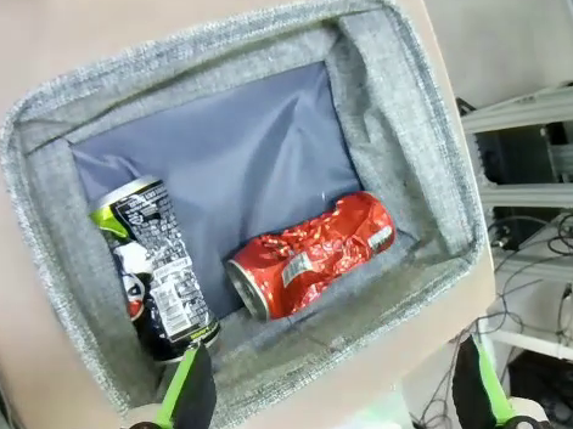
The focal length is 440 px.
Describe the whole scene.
A grey fabric bin sits on a light tan surface with two drink cans lying inside it, one mostly black and one red and crumpled. Black and green gripper fingers show at the bottom edge of the photo. A pale metal frame and some loose cables are visible in the background on the right.

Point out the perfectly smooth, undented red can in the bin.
The red can in the bin is not smooth; it is crumpled and dented.

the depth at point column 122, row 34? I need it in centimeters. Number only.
28.8

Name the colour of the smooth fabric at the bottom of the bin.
Dark blue-grey

